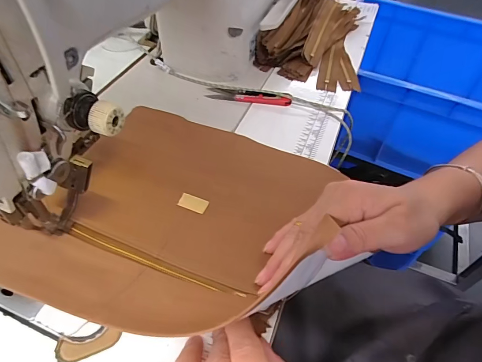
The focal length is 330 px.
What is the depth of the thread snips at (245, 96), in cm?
42.4
